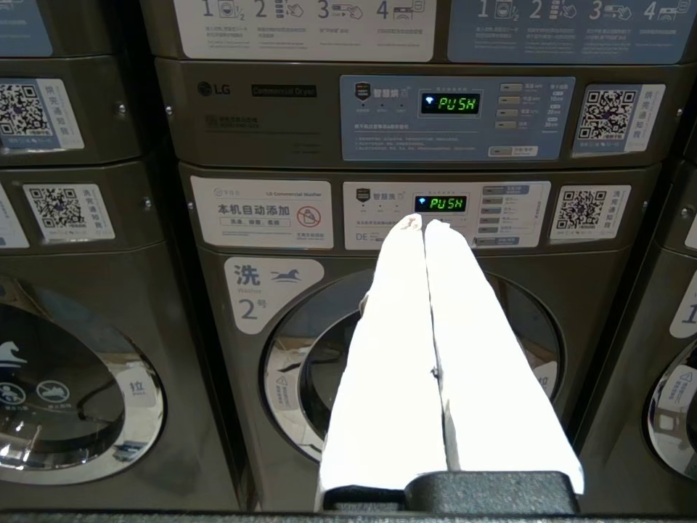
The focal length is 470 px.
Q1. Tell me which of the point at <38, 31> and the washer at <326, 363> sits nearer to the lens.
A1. the point at <38, 31>

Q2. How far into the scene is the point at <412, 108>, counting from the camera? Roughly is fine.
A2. 57 cm

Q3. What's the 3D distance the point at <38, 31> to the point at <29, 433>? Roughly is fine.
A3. 75 cm

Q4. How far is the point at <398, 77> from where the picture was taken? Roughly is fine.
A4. 55 cm

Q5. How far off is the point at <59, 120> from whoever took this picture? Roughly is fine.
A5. 61 cm

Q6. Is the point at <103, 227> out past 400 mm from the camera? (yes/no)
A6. yes

